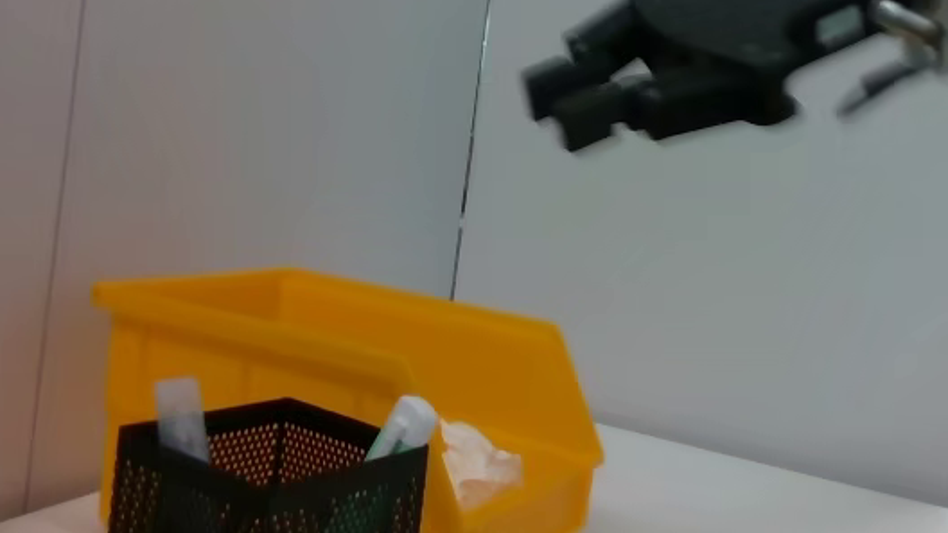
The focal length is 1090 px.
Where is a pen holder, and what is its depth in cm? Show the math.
Position in the image: (284, 506)
Edges: (114, 490), (422, 490)
Size in pixels = 422 - 114 = 308 px
Actual size ≈ 9.6 cm
Distance from the camera = focal length × actual size / size in pixels = 1090 × 9.6 / 308 = 34.0 cm
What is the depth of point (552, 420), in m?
0.556
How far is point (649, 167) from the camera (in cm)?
84.8
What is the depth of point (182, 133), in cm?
61.8
